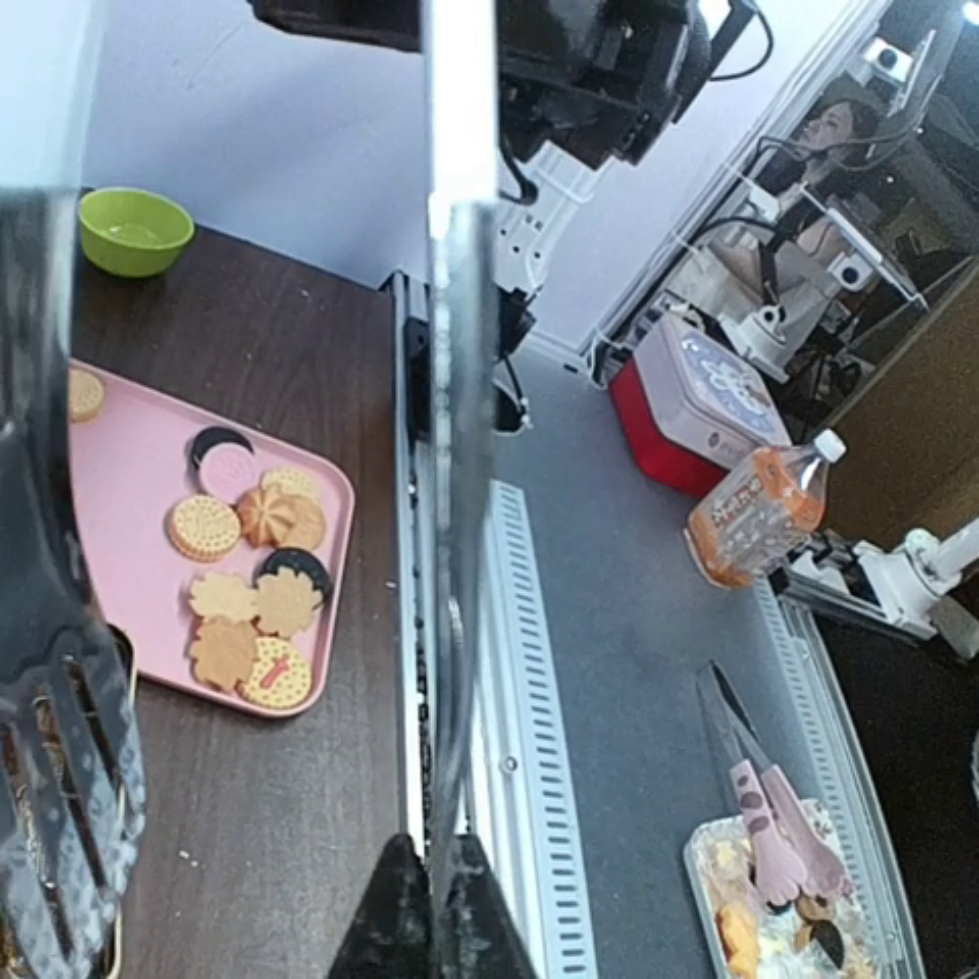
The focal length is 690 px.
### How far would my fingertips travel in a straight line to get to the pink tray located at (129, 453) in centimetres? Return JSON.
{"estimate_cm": 42}

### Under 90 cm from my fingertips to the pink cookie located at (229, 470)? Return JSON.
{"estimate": true}

